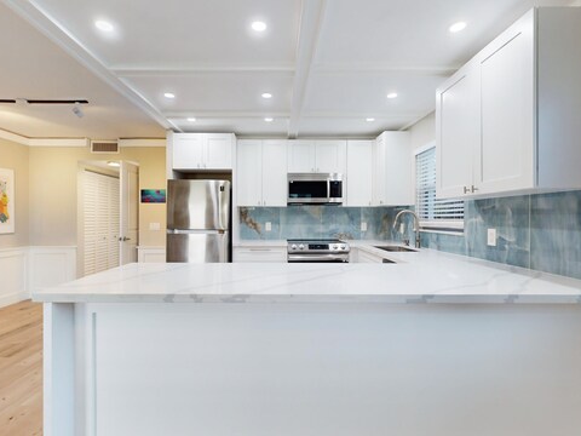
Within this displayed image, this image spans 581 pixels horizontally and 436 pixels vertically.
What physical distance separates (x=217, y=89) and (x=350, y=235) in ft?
9.10

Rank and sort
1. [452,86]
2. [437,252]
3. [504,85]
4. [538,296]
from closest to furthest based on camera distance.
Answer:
[538,296]
[504,85]
[452,86]
[437,252]

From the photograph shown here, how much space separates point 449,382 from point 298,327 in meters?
0.71

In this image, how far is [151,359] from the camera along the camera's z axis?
1.46 metres

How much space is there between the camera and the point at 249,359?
1473 mm

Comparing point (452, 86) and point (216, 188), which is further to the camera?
point (216, 188)

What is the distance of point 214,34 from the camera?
214cm

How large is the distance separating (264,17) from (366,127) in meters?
2.49

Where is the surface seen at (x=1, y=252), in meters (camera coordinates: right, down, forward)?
(-3.98, 0.47, 4.43)

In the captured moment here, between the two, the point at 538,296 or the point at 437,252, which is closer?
the point at 538,296

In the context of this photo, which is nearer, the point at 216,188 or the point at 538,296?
the point at 538,296

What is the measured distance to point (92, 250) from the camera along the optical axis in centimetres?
500

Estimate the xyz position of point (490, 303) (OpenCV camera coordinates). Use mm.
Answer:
(843, 359, 1422)

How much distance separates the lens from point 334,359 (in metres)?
1.48

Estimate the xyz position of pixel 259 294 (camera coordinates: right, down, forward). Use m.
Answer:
(-0.13, 0.31, 1.33)

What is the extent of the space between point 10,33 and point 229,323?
7.61ft

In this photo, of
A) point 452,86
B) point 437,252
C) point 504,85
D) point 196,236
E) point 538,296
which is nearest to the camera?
point 538,296

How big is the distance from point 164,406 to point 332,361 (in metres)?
0.78

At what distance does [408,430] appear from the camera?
1489 millimetres

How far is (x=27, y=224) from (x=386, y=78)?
536 cm

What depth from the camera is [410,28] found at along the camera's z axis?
2.07 metres

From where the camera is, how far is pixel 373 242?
4.43 metres

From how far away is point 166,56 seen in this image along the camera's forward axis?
7.91 ft
